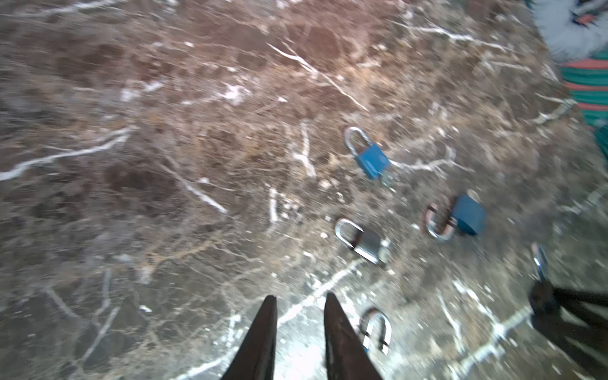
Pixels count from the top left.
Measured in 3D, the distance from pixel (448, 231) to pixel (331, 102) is 23.7cm.
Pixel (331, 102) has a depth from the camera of 30.7cm.
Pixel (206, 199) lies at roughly 23.6cm from the camera.
